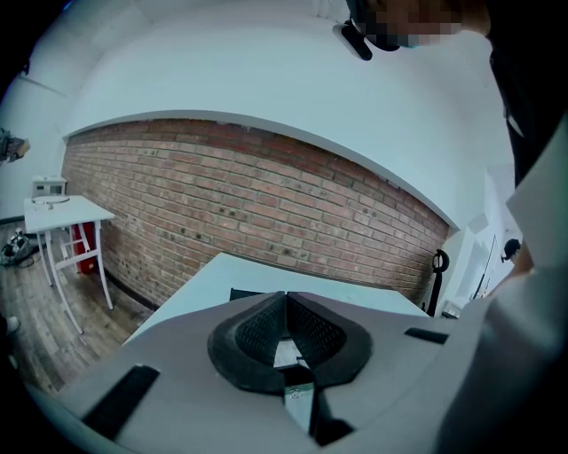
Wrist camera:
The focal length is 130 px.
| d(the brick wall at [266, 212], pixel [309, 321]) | 622 mm |
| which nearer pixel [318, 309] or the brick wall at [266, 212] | pixel [318, 309] |
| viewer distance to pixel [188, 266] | 682 mm |
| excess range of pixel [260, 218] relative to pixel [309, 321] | 600 mm |
